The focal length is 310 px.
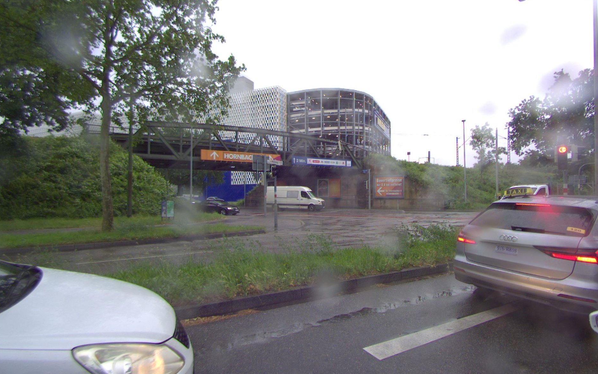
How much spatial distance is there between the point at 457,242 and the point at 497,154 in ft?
164

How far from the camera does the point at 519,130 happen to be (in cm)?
5764

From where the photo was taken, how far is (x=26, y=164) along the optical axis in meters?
19.4

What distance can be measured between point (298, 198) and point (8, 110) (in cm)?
2344

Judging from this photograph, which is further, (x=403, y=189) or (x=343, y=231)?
(x=403, y=189)

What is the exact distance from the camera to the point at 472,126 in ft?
158

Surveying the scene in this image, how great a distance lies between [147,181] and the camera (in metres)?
24.5

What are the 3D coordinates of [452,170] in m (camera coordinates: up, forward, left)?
(2.29, 45.47, -22.31)

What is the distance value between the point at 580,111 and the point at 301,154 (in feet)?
167

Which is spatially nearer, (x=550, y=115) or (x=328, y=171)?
(x=328, y=171)

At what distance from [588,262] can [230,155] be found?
3064 centimetres

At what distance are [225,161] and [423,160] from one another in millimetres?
29648

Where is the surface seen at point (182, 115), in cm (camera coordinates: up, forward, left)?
(373, 1714, 634)

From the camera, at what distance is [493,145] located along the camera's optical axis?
40.2 m

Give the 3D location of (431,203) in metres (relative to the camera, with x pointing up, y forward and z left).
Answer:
(-1.91, 38.34, -16.21)

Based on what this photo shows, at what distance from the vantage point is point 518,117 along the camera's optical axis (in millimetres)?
54465

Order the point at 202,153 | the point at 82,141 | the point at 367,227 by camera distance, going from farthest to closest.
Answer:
1. the point at 202,153
2. the point at 82,141
3. the point at 367,227

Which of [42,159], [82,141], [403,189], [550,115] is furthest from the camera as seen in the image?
[550,115]

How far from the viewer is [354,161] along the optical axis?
140ft

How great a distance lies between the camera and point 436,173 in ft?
134

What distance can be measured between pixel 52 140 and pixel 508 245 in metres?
30.7

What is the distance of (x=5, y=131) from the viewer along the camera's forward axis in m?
19.5

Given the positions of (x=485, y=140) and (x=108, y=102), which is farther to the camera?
(x=485, y=140)
